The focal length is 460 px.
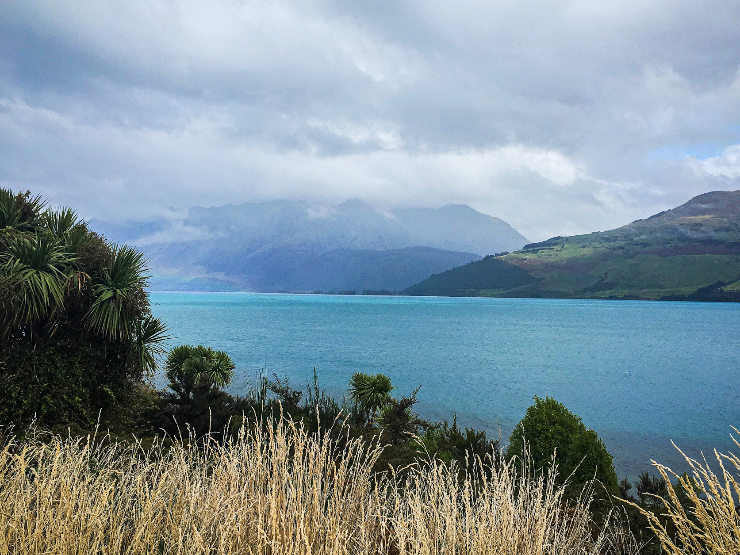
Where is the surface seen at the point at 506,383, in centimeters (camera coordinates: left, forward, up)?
(-809, 2624, -627)

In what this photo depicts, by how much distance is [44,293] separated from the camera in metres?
8.21

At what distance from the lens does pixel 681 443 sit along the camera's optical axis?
49.6 ft

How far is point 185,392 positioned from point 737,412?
23023 millimetres

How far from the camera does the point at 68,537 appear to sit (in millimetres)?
2767

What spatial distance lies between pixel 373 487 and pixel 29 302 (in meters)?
6.60

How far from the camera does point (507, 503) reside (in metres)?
3.02

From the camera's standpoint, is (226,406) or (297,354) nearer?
(226,406)

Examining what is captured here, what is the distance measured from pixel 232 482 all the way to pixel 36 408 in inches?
259

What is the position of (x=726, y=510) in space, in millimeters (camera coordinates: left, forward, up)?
(-1980, 2387, -1294)

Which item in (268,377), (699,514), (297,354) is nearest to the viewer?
(699,514)

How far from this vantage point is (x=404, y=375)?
94.6 ft

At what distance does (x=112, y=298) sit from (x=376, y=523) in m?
7.69

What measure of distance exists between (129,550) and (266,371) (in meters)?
24.5

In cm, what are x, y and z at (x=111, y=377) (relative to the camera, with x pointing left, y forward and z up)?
(511, 952, -200)

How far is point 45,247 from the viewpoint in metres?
8.83

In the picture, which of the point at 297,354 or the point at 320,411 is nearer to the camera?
the point at 320,411

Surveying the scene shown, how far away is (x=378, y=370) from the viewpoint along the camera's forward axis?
29.6 meters

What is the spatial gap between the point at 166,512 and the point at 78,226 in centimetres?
868

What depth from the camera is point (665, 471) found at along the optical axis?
2.87m

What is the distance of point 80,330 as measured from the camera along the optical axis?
9.23 m

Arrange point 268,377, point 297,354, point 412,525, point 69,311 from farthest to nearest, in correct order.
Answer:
point 297,354 > point 268,377 > point 69,311 > point 412,525

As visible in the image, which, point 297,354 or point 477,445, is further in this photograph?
point 297,354
